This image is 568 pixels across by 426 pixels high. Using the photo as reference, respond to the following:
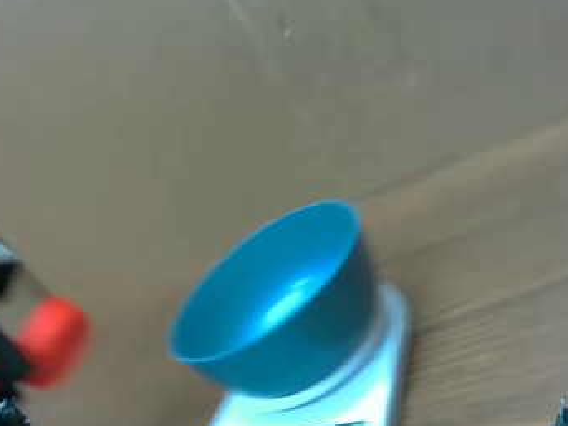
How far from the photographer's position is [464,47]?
1.822 ft

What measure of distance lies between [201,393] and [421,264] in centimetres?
24.3

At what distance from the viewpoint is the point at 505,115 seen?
1.889 ft

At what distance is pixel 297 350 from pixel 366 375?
59mm

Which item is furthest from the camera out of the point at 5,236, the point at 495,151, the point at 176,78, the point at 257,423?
the point at 5,236

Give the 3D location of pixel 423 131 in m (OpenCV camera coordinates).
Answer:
(0.159, -0.092, 0.617)

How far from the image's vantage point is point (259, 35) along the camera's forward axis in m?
0.62

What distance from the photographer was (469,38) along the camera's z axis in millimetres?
549

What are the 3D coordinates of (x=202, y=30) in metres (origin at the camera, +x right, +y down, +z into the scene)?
(-0.094, -0.212, 0.639)

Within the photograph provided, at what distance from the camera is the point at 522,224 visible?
441mm

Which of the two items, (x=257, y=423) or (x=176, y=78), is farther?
(x=176, y=78)

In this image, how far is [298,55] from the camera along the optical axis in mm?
617

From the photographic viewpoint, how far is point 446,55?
565 mm

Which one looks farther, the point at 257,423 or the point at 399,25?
the point at 399,25

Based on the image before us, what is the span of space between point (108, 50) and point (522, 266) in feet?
1.82

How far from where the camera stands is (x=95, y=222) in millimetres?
878

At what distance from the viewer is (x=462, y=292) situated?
1.350 ft

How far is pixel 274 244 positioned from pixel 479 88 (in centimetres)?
28.6

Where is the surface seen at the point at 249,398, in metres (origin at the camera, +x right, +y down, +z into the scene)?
(-0.026, 0.141, 0.402)

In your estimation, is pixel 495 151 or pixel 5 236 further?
pixel 5 236

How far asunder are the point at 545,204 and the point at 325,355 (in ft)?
0.77

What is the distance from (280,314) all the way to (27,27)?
0.53 m

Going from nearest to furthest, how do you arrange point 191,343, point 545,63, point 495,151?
point 191,343, point 545,63, point 495,151
